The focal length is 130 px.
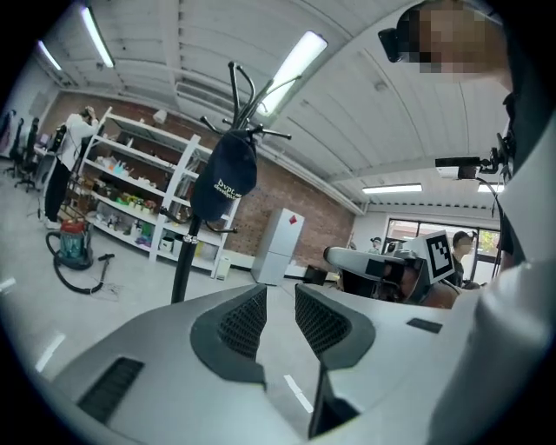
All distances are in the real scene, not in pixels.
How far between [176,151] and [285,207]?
2.559 meters

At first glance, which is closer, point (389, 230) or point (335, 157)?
point (335, 157)

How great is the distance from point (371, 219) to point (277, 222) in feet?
10.867

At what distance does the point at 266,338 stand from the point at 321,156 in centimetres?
321.4

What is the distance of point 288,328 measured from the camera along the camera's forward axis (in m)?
1.368

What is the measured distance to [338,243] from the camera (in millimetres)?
4005

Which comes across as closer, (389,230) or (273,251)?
(273,251)

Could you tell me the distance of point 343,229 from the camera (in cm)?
408.5

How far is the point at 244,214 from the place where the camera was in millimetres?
2651

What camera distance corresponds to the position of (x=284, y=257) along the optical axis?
8.084 feet

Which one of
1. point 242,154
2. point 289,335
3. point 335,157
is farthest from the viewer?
point 335,157

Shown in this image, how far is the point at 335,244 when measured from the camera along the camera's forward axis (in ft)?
12.979

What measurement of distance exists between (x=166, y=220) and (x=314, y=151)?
9.887ft

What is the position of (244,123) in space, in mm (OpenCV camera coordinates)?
(-127, -351, 405)

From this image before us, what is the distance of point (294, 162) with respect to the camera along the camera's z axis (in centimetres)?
263.5

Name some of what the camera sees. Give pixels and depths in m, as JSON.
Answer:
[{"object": "cap", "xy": [225, 179], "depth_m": 0.316}]

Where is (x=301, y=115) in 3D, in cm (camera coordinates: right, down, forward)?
(34.9, -166.9, 173.6)

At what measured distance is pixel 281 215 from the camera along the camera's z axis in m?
2.369
